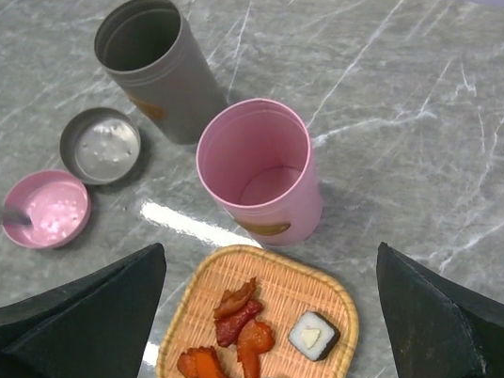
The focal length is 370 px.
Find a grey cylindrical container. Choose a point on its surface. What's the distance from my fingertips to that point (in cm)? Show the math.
Where the fingertips would meet: at (268, 253), depth: about 14.9 cm
Grey cylindrical container: at (148, 50), depth: about 45.8 cm
Ahead = object depth - fingertip depth = 45.8 - 14.9 = 30.9 cm
Right of the fingertips: about -16.1 cm
Down from the fingertips: about -21.5 cm
Straight-line distance = sqrt(ahead^2 + right^2 + down^2) = sqrt(30.9^2 + (-16.1)^2 + (-21.5)^2) = 40.9 cm
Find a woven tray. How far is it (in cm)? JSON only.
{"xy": [291, 289], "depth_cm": 42.0}
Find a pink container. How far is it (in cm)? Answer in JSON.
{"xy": [257, 169], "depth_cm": 46.7}
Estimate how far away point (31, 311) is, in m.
0.080
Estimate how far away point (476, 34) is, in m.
0.506
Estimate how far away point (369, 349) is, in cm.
40.2
